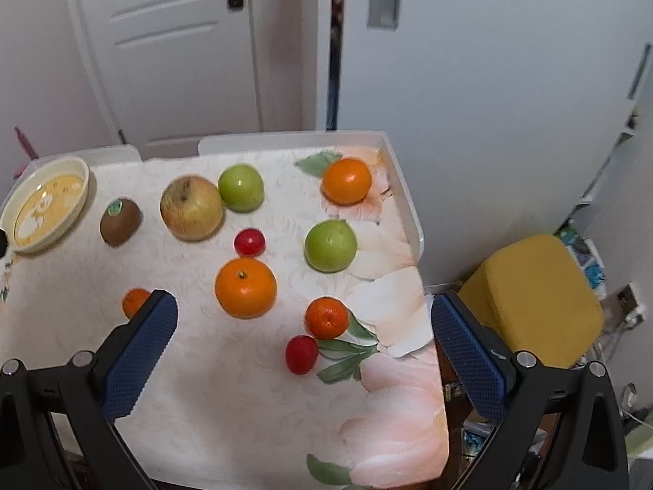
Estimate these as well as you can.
> I'm trying to figure out if the cherry tomato or the green apple is closer to the camera. Which? Answer in a sentence.
The cherry tomato sits closer.
> how far apart the large orange at (245, 288) and the cherry tomato at (301, 354)
No need to be exact. Tell me briefly.
Straight line: 73 mm.
> How far away does the large orange sit from the point where this was shot? No need to be exact. Answer in a sentence.
The depth is 246 mm.
> Check whether the green apple measures more than 120 mm from side to side. Yes or no?
no
> Give me the depth of the table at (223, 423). No need to be exact. Tell me briefly.
Roughly 199 mm from the viewpoint.
